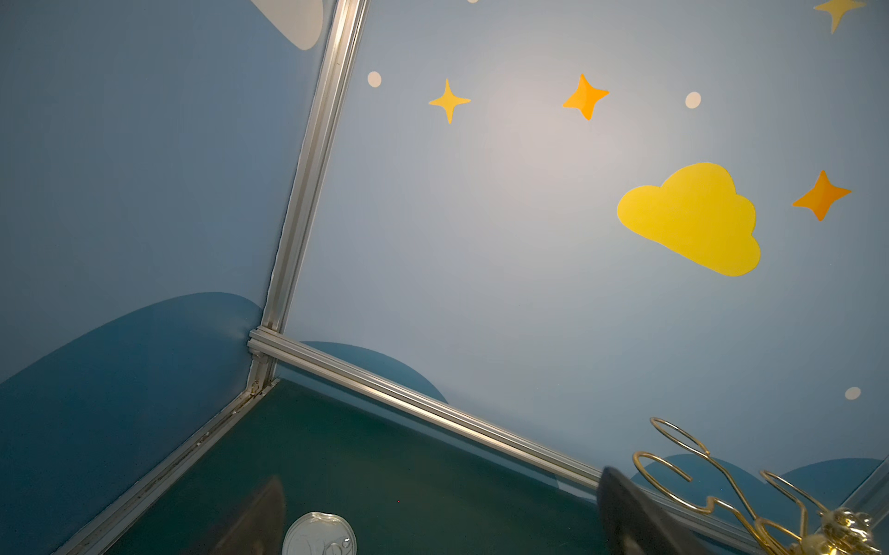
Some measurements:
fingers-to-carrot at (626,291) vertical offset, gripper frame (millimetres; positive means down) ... not in view
tin can (x, y) ... (320,533)
